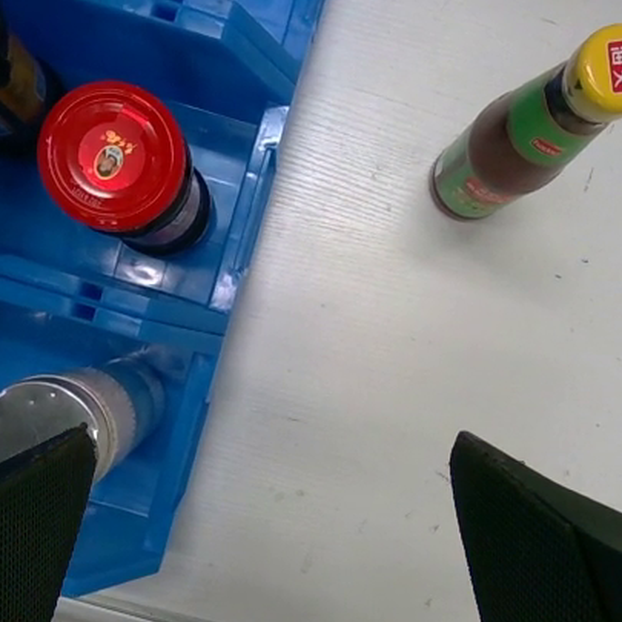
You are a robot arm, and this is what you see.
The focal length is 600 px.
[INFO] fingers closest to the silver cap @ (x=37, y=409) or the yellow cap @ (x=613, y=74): silver cap
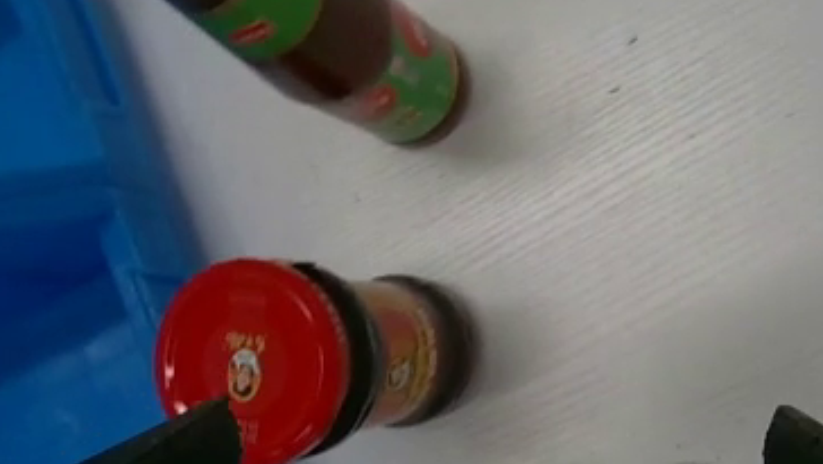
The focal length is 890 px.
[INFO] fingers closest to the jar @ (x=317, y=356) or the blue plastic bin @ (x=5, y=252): jar
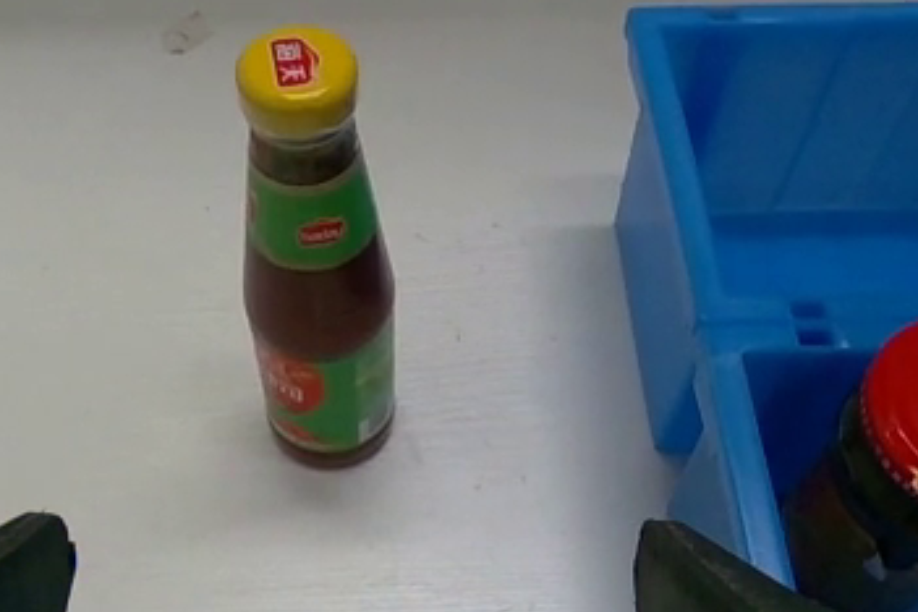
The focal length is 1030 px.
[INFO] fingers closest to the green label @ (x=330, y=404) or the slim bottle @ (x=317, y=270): slim bottle
